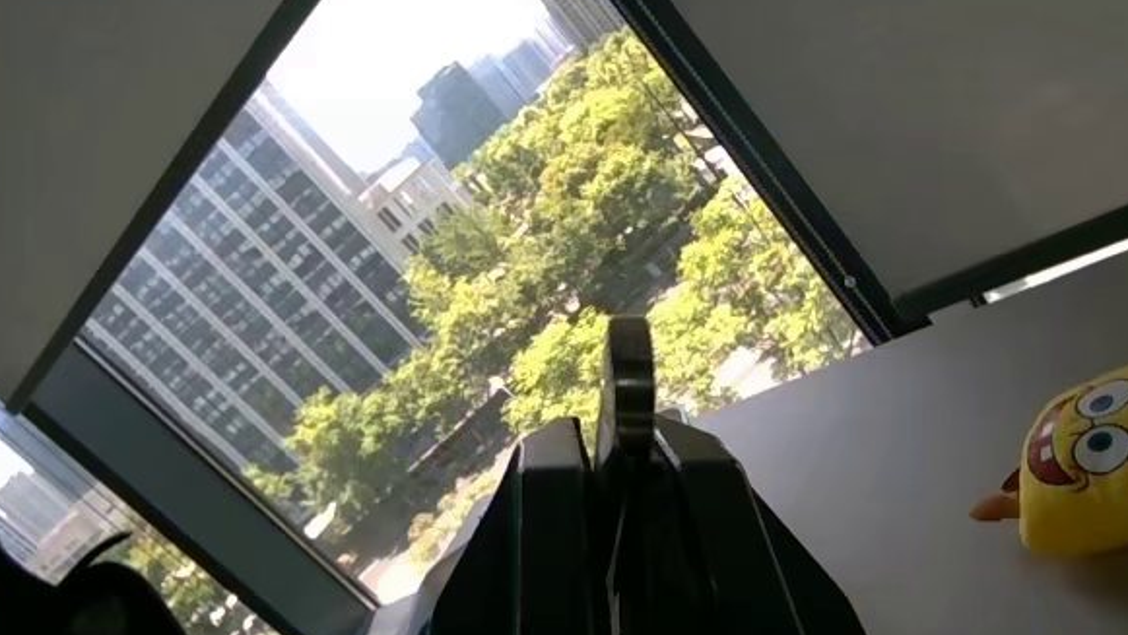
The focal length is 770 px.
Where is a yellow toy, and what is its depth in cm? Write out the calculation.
Position in the image: (1080, 492)
Edges: (1062, 395), (1062, 554)
Size in the image = 554 - 395 = 159 px
Real size ≈ 7.2 cm
Distance = focal length * real size / size in the image = 770 * 7.2 / 159 = 34.9 cm
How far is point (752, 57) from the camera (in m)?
0.67
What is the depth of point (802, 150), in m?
0.70
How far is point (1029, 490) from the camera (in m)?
0.35
